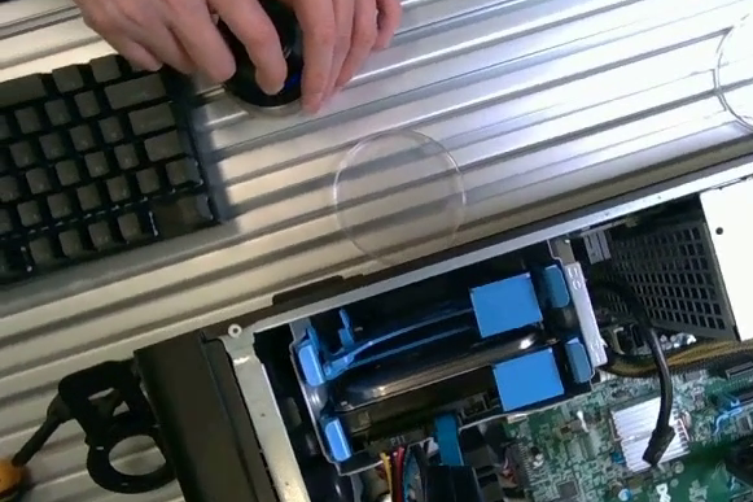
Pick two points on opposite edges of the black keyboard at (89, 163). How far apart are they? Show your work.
Physical size ≈ 12.0 cm
Edges: (66, 68), (111, 253)
Apparent size = √((111 − 66)² + (253 − 68)²) = 190 px
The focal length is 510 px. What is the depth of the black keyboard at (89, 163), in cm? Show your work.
Distance = focal length × physical size ÷ apparent size = 510 × 12.0 ÷ 190 = 32.2 cm
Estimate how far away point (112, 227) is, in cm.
32.4
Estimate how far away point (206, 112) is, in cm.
35.7
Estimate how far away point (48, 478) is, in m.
0.364
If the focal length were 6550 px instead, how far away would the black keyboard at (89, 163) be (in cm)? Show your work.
Distance = focal length × physical size ÷ apparent size = 6550 × 12.0 ÷ 190 = 413.7 cm
